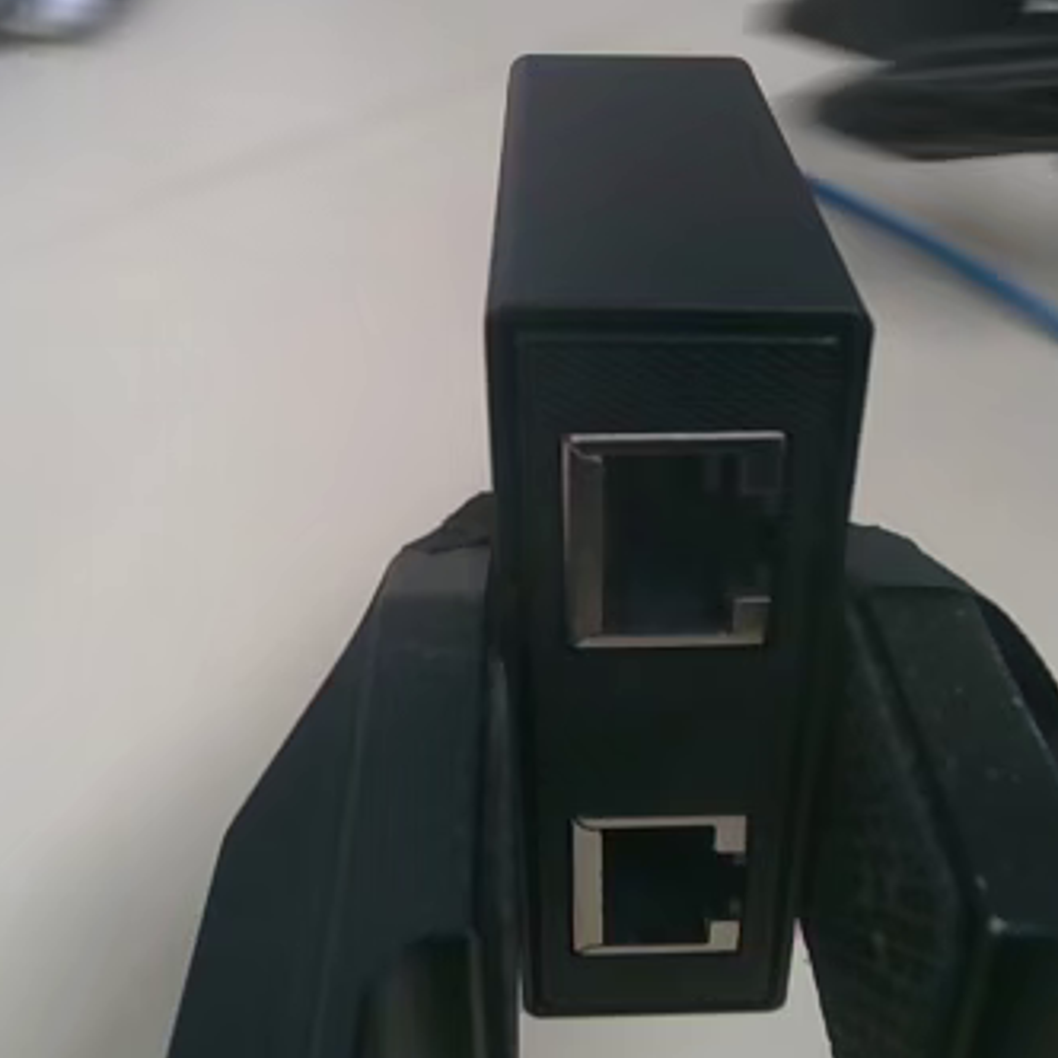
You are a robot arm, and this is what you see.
In reality, the small black box is 1.9 cm wide.
As far as I can tell, the small black box is 7.1 cm from the camera.
The overall length of the small black box works out to 7.3 cm.
